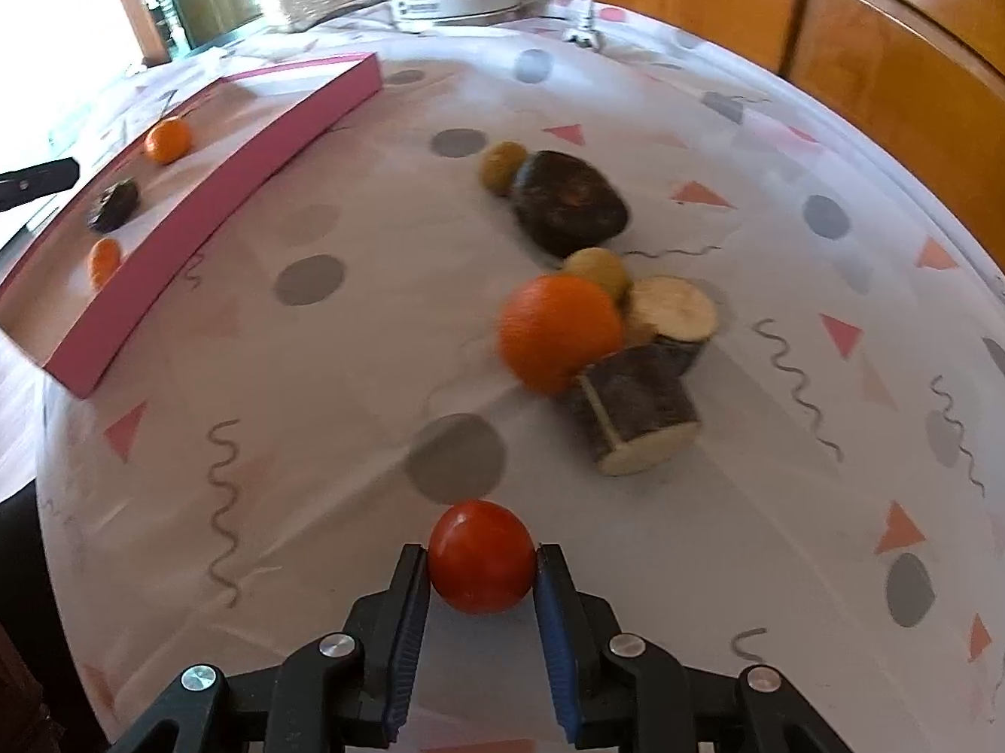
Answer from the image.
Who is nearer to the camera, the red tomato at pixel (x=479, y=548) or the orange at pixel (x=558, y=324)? red tomato
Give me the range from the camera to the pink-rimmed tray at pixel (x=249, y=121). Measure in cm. 27.2
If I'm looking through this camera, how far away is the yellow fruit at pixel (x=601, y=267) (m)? 0.156
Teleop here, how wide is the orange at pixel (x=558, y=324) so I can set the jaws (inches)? 1.5
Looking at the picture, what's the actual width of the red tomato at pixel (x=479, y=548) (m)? 0.027
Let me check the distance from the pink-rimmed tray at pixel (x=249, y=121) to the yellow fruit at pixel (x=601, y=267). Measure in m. 0.315
